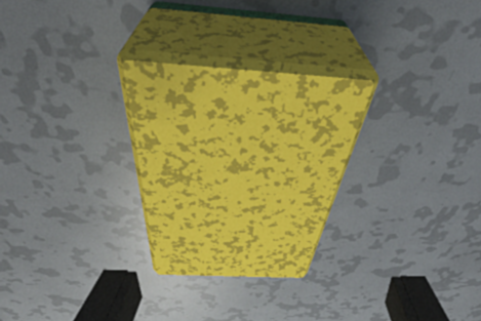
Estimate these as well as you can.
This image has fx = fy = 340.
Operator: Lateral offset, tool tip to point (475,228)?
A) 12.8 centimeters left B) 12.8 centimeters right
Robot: B) 12.8 centimeters right
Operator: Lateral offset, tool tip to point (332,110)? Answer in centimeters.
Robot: 1.9 centimeters right
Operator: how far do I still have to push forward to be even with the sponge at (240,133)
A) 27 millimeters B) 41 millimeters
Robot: A) 27 millimeters
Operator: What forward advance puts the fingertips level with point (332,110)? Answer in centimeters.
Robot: 2.7 centimeters
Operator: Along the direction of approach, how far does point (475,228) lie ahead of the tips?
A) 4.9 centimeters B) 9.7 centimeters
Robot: B) 9.7 centimeters
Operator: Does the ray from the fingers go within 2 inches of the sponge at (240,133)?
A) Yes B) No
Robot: A) Yes
